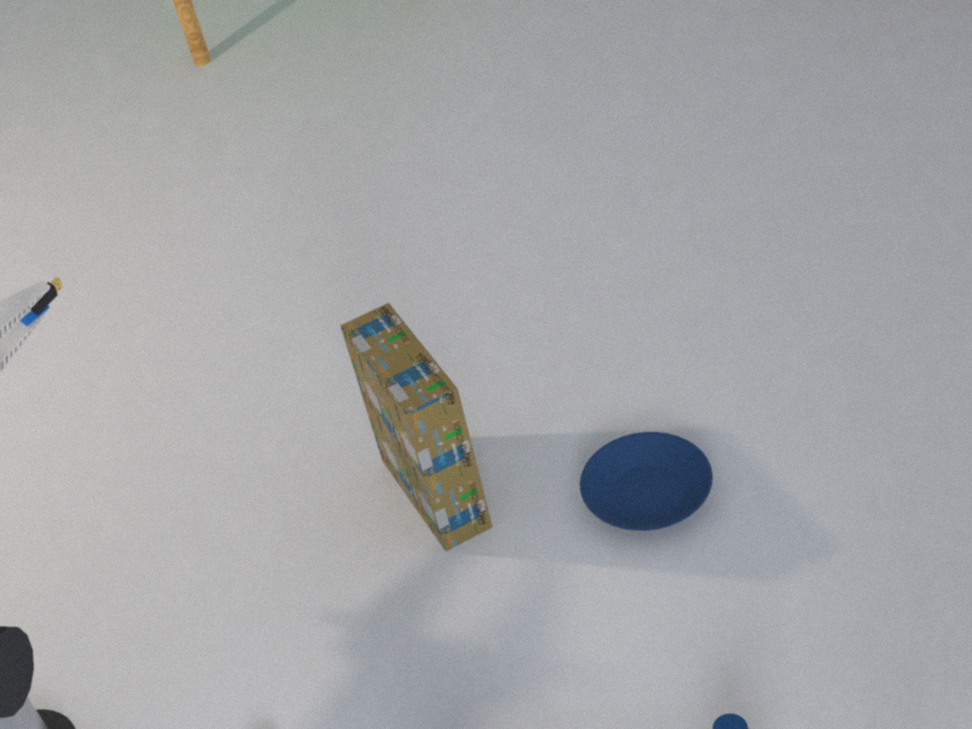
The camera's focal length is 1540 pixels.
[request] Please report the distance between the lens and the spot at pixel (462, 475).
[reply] ~5.3 feet
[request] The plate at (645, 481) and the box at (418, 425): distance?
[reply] ~1.0 feet
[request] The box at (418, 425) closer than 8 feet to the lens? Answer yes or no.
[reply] yes
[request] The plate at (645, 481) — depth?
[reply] ~5.5 feet
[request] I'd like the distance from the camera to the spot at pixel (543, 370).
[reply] ~6.0 feet
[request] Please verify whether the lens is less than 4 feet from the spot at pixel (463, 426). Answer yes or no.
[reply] no
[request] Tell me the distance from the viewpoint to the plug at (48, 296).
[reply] ~5.1 feet
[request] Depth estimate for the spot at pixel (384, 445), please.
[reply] ~5.6 feet
